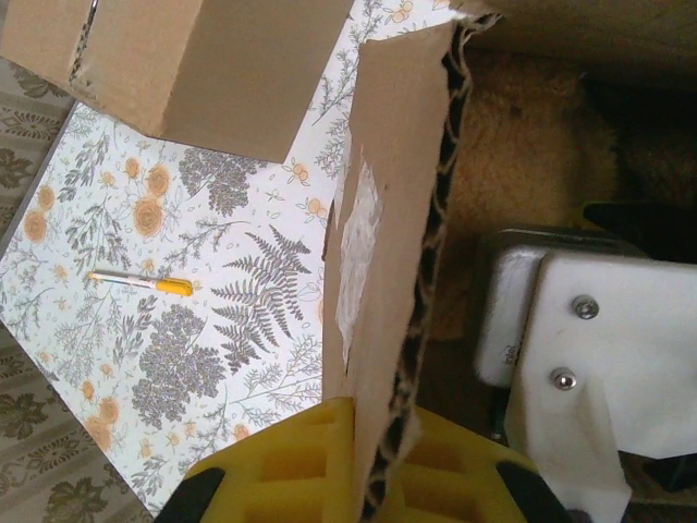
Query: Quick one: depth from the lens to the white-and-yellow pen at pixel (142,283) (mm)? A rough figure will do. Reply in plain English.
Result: From the viewpoint of this photo, the white-and-yellow pen at pixel (142,283) is 455 millimetres away.
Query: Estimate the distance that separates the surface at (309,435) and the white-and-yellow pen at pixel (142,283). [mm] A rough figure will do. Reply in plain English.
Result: The surface at (309,435) and the white-and-yellow pen at pixel (142,283) sit about 440 millimetres from each other.
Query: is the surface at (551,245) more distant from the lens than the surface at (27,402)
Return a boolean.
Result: false
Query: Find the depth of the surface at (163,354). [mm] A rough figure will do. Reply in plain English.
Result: By my estimate, the surface at (163,354) is 467 millimetres from the camera.
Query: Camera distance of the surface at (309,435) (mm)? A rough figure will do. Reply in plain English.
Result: From where the picture was taken, the surface at (309,435) is about 73 millimetres away.
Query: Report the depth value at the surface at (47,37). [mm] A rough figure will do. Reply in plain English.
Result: The distance from the camera to the surface at (47,37) is 254 millimetres.
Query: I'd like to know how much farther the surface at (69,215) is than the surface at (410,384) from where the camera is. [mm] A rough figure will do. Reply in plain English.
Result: The range offset of the surface at (69,215) beyond the surface at (410,384) is 443 millimetres.
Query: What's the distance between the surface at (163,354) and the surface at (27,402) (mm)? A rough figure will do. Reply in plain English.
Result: The vector from the surface at (163,354) to the surface at (27,402) has a length of 266 millimetres.
